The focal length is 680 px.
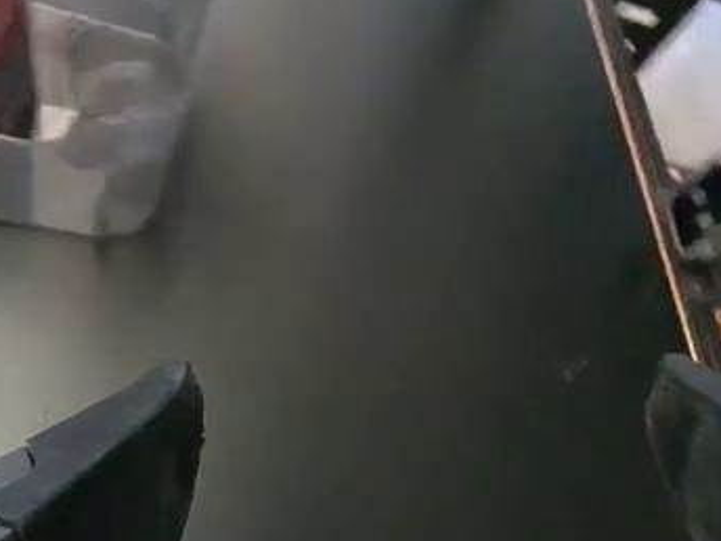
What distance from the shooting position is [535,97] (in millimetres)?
427

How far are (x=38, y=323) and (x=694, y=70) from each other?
7.835 feet

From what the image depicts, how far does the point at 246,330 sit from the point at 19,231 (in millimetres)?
99

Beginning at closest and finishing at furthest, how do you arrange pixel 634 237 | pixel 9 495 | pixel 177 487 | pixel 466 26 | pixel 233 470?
pixel 9 495 → pixel 177 487 → pixel 233 470 → pixel 634 237 → pixel 466 26

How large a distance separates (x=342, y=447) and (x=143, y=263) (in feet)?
0.366

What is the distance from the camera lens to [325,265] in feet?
1.021

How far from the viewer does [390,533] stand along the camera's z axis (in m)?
0.257

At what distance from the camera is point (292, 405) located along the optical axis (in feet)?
0.890

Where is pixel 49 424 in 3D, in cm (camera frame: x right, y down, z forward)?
(-11.0, 5.4, 23.8)

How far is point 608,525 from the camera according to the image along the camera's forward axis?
0.948 feet

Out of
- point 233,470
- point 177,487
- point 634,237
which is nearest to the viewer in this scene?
point 177,487

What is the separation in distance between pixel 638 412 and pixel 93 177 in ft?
0.868

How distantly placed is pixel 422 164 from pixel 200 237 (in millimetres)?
130

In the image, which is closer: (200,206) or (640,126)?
(200,206)

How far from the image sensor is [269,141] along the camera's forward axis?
13.31 inches

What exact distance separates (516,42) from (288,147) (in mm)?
200

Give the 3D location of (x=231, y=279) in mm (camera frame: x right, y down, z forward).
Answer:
(-55, 4, 291)

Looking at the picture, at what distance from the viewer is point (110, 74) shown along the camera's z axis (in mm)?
325

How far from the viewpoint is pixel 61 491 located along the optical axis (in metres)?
0.064

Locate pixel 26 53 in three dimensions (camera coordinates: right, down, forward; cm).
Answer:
(-14.0, -9.1, 28.3)

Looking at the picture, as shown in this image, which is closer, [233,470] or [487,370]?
[233,470]

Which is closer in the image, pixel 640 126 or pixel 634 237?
pixel 634 237

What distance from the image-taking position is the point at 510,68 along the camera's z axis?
43.5cm
